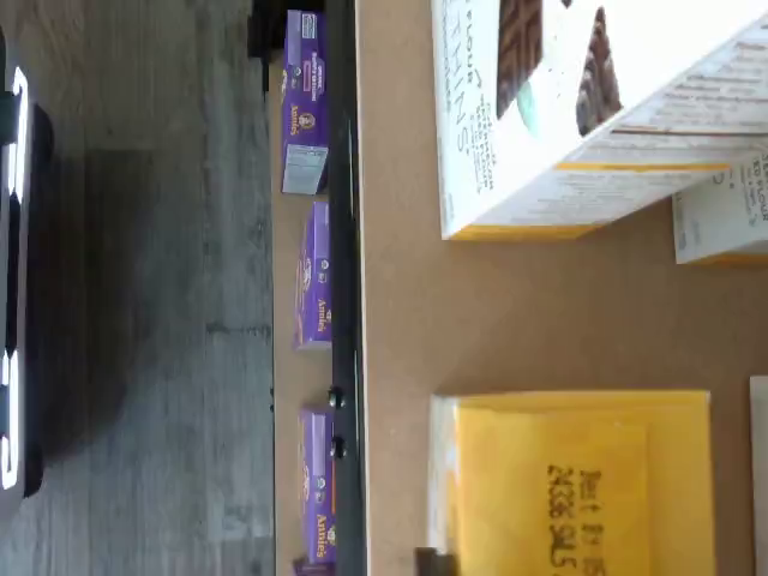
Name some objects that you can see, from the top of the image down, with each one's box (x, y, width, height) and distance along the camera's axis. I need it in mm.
1. white food box: [432, 0, 336, 240]; 167 mm
2. purple box: [282, 11, 47, 183]; 723 mm
3. white food box: [673, 154, 95, 111]; 258 mm
4. purple box: [294, 202, 37, 147]; 713 mm
5. purple box: [299, 408, 37, 156]; 685 mm

